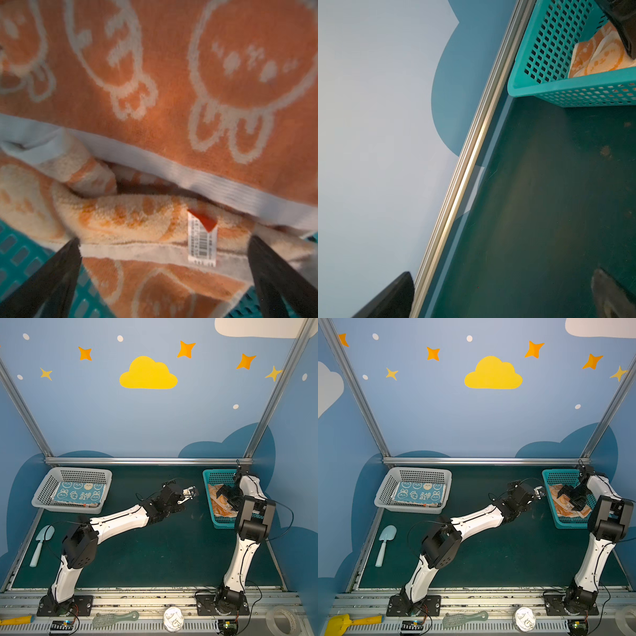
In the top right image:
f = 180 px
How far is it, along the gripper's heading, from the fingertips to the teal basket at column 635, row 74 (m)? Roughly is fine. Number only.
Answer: 0.11
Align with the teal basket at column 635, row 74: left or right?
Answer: right
